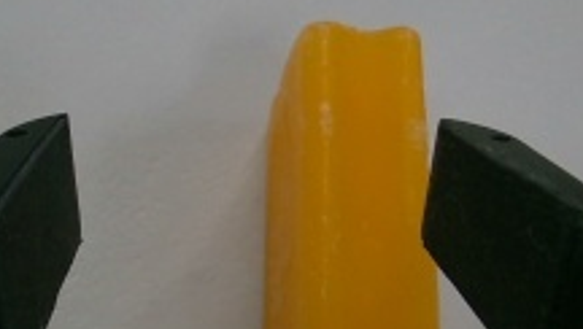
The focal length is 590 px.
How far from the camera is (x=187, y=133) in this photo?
7.70 inches

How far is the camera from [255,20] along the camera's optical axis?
214 millimetres

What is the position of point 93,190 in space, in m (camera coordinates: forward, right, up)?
(0.183, -0.064, -0.008)

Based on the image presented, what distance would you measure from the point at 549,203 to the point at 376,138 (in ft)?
0.186

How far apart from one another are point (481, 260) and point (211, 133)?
118 mm

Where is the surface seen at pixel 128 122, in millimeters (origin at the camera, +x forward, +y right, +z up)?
(192, -55, 14)

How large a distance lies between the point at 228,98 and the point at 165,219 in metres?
0.048

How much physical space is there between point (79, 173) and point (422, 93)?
0.109 metres

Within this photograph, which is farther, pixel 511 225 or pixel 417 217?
pixel 417 217

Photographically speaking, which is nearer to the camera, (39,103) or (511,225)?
(511,225)

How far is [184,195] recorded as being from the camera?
0.189 meters

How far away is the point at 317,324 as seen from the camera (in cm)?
12.3

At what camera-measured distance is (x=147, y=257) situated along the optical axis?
0.590 ft

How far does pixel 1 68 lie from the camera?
18.9 cm

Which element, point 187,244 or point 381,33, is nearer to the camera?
point 381,33

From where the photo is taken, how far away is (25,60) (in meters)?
0.192

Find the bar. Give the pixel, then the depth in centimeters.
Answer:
(349, 254), 12.8 centimeters

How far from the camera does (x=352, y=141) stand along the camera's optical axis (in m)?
0.135
